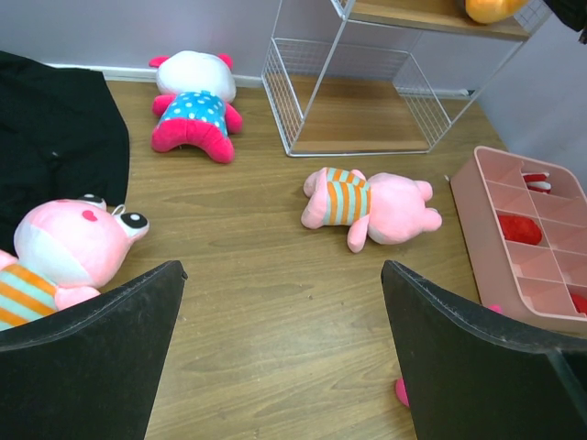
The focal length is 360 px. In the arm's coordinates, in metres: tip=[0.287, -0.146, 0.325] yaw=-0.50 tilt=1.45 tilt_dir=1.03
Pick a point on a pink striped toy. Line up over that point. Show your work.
Pink striped toy: pixel (69, 249)
Spot straight below the gripper: (208, 385)
Error right in the picture ≈ -0.152 m
Error up in the picture ≈ 0.099 m
Picture right, in the arm's axes = (cos(yaw), sin(yaw)) = (cos(-0.50), sin(-0.50)) = (0.878, -0.479)
Picture up, in the arm's axes = (-sin(yaw), cos(yaw)) = (0.479, 0.878)
Move = error right * picture right + error up * picture up = -0.152 * (0.878, -0.479) + 0.099 * (0.479, 0.878) = (-0.086, 0.160) m
New position = tip + move = (0.287, -0.146) + (-0.086, 0.160) = (0.201, 0.014) m
Distance to move = sqrt((-0.086)^2 + 0.160^2) = 0.182 m
Lined up already (within 0.02 m)? 0.182 >= 0.02, so no
